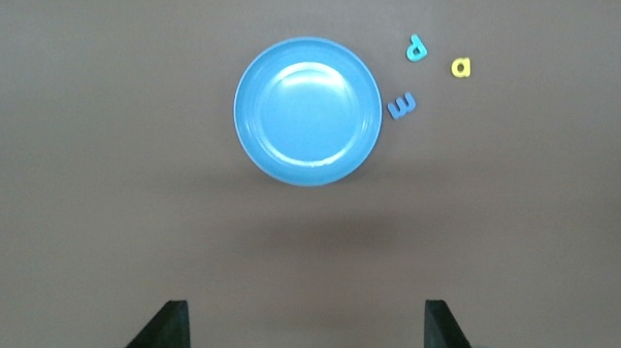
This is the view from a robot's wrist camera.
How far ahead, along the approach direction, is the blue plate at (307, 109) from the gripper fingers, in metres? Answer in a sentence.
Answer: The remaining forward travel before the fingers are even with the blue plate at (307, 109) is 0.398 metres.
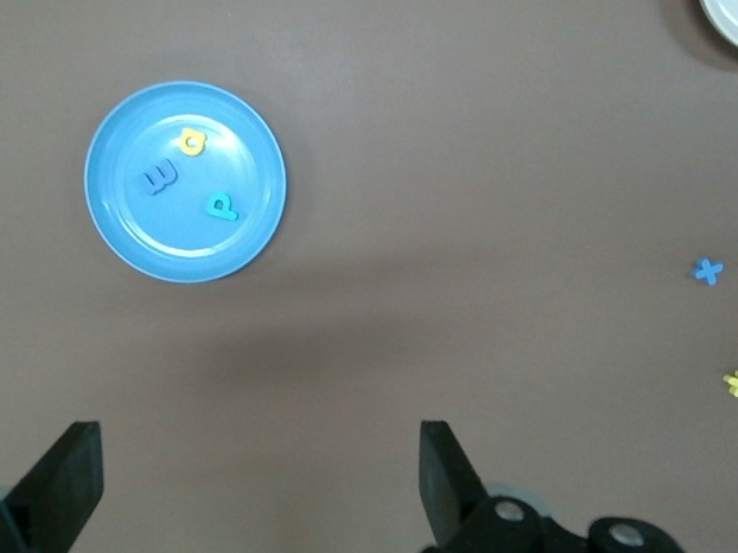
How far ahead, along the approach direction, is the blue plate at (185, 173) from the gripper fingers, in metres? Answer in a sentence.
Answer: The remaining forward travel before the fingers are even with the blue plate at (185, 173) is 0.392 metres.
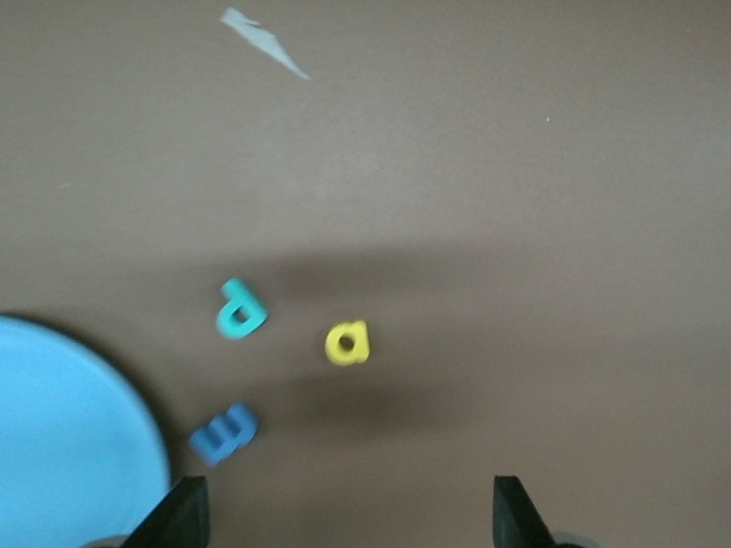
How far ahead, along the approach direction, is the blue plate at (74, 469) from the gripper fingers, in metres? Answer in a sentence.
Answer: The remaining forward travel before the fingers are even with the blue plate at (74, 469) is 0.121 metres.
